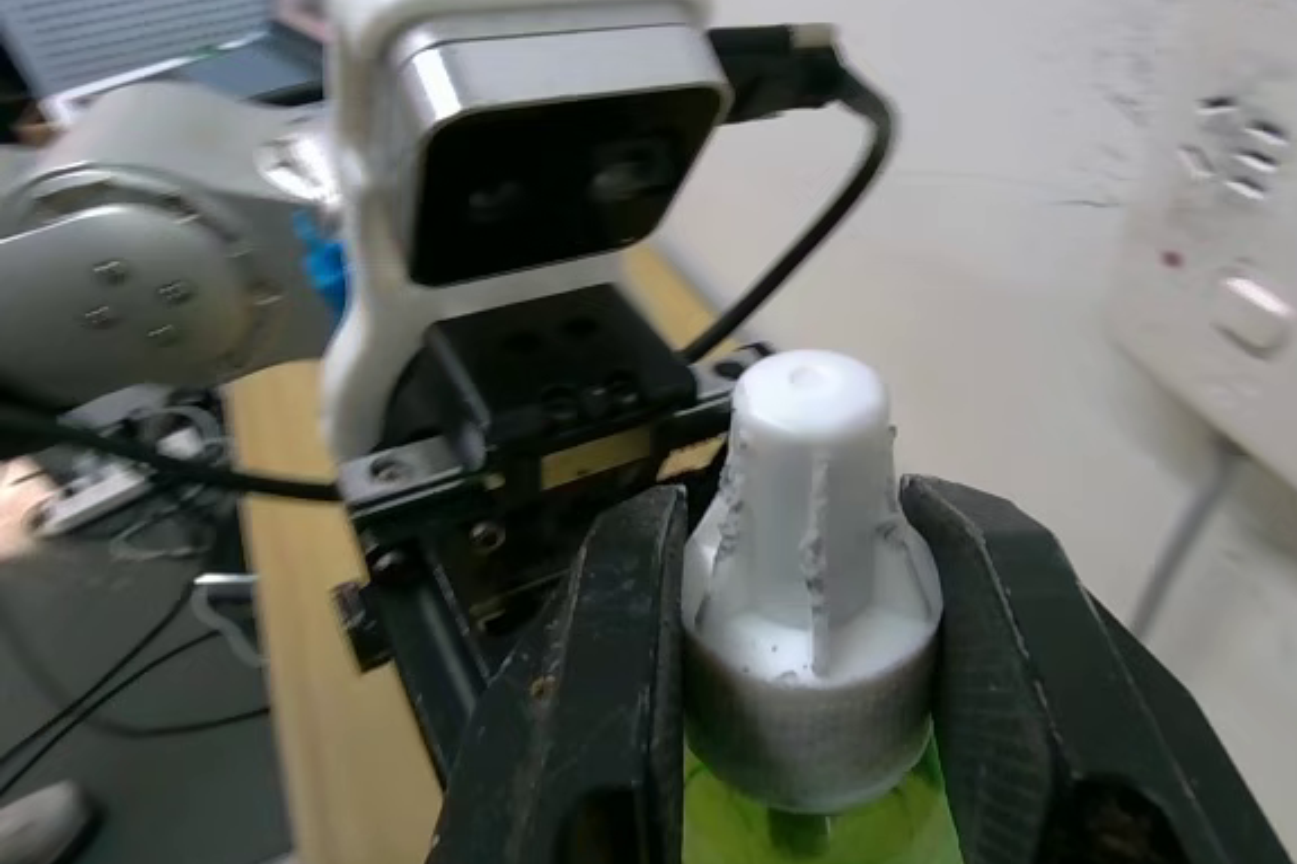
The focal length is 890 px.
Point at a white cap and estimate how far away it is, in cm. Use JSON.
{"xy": [808, 583], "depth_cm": 7.7}
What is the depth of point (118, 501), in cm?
128.2
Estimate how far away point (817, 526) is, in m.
0.075
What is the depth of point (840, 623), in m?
0.079
